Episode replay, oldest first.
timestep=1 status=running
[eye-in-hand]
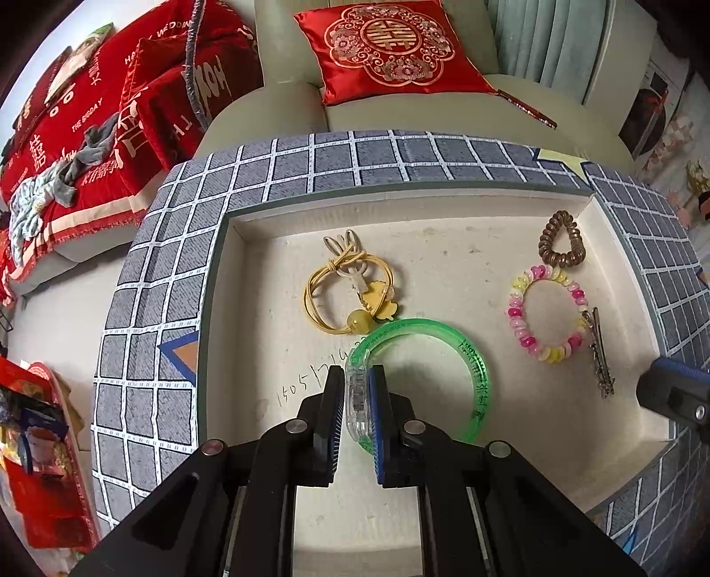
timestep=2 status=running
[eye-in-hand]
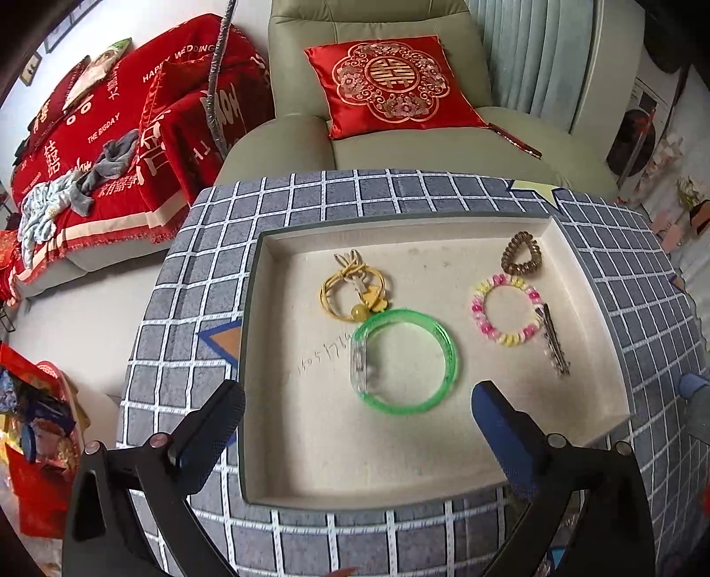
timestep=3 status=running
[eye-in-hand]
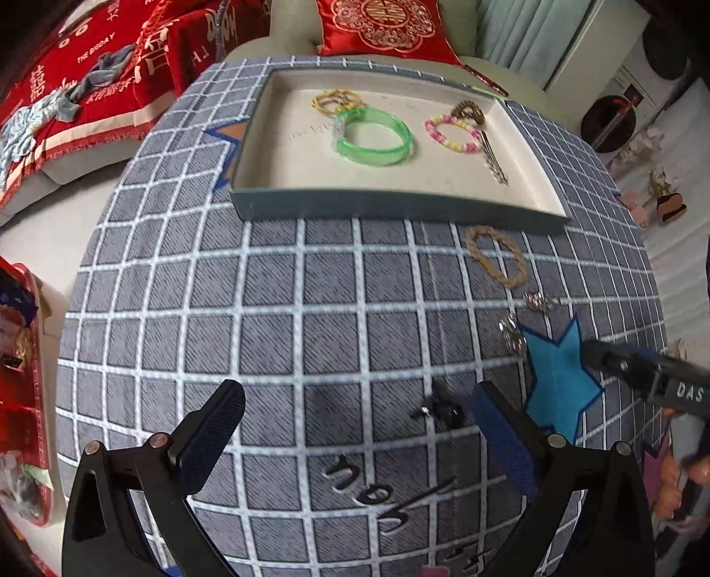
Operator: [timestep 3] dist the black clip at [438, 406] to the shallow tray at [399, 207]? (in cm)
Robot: around 13.6 centimeters
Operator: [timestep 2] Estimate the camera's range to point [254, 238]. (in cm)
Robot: around 27.1 centimeters
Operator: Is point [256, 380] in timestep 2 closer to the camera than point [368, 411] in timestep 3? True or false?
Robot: false
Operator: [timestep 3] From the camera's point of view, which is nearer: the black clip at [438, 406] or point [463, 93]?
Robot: the black clip at [438, 406]
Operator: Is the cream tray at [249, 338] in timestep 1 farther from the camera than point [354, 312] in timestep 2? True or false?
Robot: false
